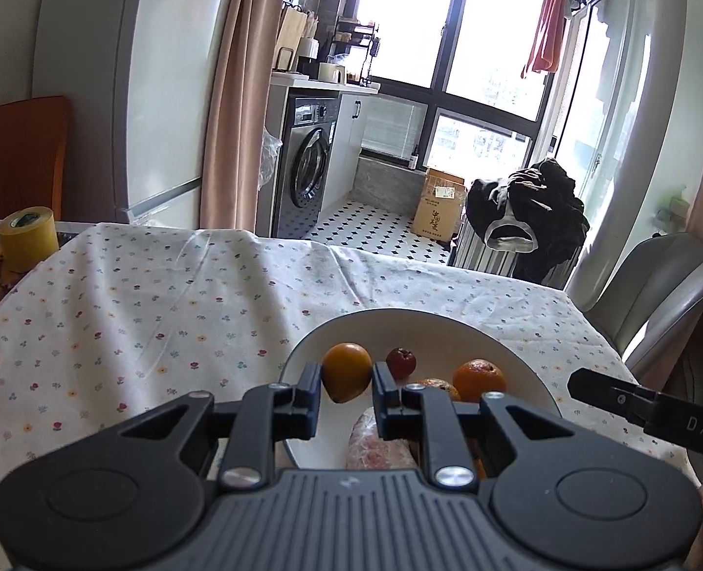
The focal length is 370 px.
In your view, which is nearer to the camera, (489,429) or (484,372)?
(489,429)

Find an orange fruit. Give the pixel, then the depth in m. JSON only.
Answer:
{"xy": [346, 368], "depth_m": 0.139}

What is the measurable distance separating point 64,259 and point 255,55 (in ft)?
3.15

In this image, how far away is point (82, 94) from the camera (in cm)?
65.0

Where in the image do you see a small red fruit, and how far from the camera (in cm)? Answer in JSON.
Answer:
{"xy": [401, 362], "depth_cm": 27.7}

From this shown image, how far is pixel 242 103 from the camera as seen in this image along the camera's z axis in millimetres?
1026

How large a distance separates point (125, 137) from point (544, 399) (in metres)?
0.93

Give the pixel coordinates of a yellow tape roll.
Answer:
(27, 237)

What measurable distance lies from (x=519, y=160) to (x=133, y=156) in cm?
258.0

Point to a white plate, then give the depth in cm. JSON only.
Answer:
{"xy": [401, 316], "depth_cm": 30.7}

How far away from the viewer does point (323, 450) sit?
0.675 ft

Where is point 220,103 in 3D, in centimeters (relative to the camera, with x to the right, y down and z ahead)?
(-40.2, -56.0, 96.4)

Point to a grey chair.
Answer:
(669,280)

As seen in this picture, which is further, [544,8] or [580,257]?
[544,8]

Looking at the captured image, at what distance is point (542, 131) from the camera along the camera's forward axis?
7.167 feet

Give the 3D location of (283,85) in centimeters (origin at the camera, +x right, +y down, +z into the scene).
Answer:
(-27.8, -82.7, 132.5)

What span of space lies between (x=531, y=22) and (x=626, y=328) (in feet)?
7.40

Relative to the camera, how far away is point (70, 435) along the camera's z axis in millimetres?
171

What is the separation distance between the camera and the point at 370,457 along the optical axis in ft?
0.64

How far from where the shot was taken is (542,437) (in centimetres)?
7.4

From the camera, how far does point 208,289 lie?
1.124 ft

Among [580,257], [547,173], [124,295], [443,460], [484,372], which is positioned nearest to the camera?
[443,460]
